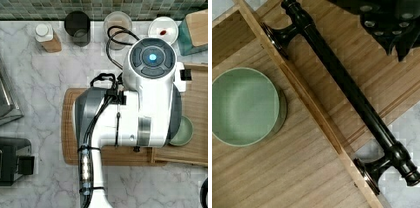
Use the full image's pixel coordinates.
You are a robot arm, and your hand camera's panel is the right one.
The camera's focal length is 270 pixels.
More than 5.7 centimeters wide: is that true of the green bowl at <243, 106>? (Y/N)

Y.

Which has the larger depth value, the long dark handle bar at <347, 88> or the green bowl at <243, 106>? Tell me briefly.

The green bowl, it's more distant.

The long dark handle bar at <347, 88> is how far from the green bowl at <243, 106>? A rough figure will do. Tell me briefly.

Close to 18 centimeters.

